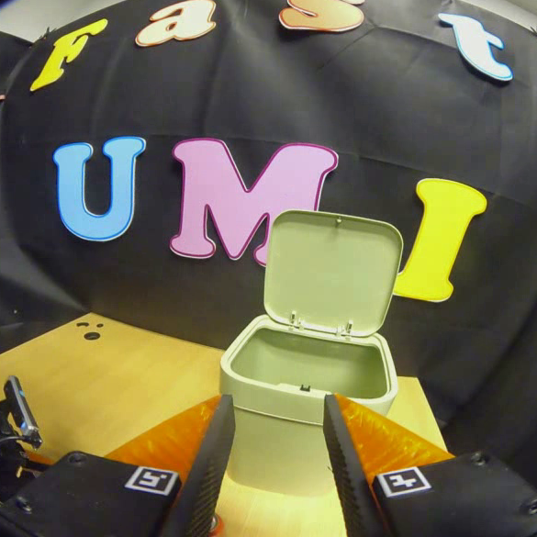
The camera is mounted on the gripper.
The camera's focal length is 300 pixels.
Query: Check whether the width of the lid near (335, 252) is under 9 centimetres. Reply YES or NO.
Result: NO.
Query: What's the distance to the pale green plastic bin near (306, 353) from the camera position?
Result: 48.3 centimetres from the camera.
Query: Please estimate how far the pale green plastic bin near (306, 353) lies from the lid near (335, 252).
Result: Around 20.3 centimetres.
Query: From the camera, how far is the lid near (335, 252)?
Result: Roughly 41.5 centimetres from the viewpoint.
